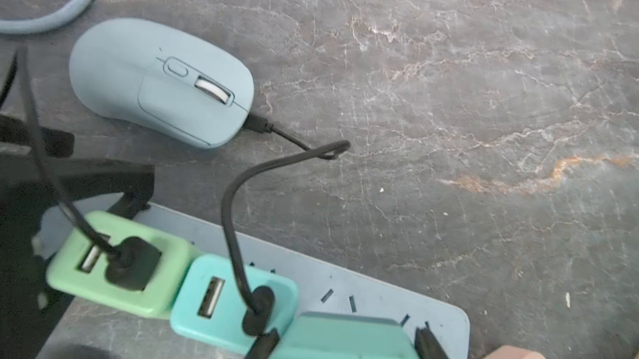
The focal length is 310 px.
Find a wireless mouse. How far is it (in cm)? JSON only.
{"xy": [155, 78], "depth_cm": 16.5}
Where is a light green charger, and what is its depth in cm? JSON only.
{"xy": [79, 264], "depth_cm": 10.5}
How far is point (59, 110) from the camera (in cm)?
18.6
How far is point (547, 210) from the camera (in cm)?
22.5
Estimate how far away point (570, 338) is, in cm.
20.1
